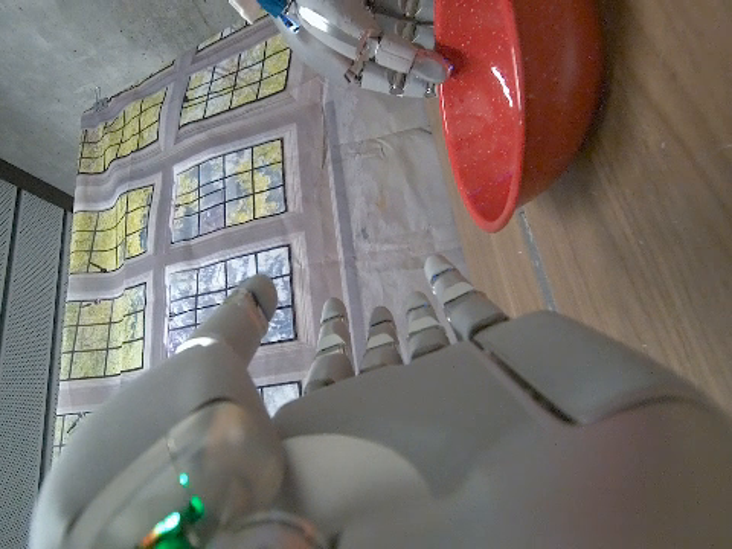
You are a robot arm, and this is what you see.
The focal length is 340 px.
Report the depth value at pixel x=471, y=130. I need it in inches. A rough figure will do. Number only.
12
i need the depth for pixel x=648, y=255
I need it in inches. A rough figure will do. Number only.
7
Checking: how far is pixel x=54, y=314 from my camera right now (inches)? A rough figure will do. Number only.
48
What's the length of the vector from pixel x=648, y=255 to pixel x=471, y=130 (inches)? A rough figure will do. Number only.
6
How far does pixel x=157, y=189 lie from the point of view of this shot (inches)? A rough figure will do. Number only.
29
I need to know: is pixel x=717, y=325 over 3.4 inches from the camera? Reply YES or NO.
YES.
Estimate depth: pixel x=711, y=104. I need it in inches. A rough figure will do. Number only.
6
